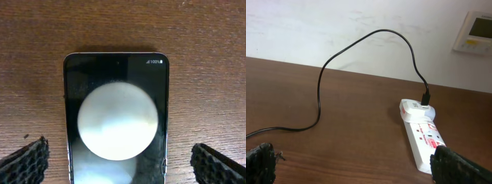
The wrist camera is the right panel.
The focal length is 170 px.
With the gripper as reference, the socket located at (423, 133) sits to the right.
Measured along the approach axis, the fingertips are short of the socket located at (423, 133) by 199 mm.
